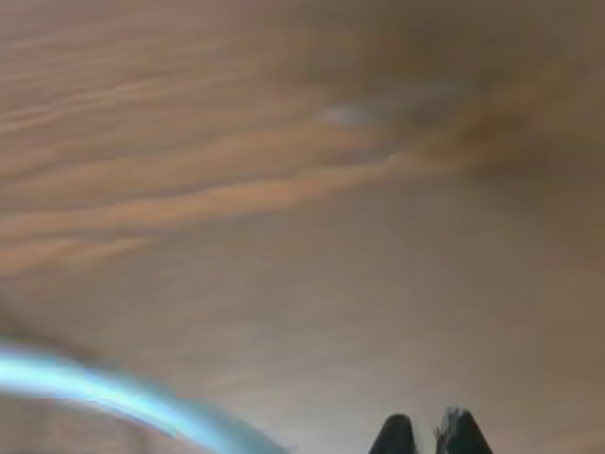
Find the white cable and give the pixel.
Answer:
(172, 411)

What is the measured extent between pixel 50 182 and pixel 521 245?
254 millimetres

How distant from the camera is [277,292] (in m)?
0.331

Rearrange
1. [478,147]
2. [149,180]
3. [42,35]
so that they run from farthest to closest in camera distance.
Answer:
[42,35]
[149,180]
[478,147]

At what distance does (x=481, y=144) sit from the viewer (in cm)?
32.7

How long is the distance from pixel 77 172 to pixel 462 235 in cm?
20.9

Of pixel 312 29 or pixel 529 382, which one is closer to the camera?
pixel 529 382

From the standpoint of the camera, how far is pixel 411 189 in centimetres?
32.9

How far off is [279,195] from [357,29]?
10.3 centimetres

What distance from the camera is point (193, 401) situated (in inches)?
12.92

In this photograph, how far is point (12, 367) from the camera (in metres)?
0.345

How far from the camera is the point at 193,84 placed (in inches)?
14.08

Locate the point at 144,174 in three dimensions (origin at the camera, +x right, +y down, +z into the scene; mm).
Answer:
(-82, -28, 353)

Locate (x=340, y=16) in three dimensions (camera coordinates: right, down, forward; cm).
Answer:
(2.3, -11.8, 35.2)

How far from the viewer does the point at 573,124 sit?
32.1cm

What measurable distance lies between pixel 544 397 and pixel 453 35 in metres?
0.203

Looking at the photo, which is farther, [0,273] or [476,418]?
[0,273]

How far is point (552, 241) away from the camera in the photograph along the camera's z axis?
31.3 centimetres
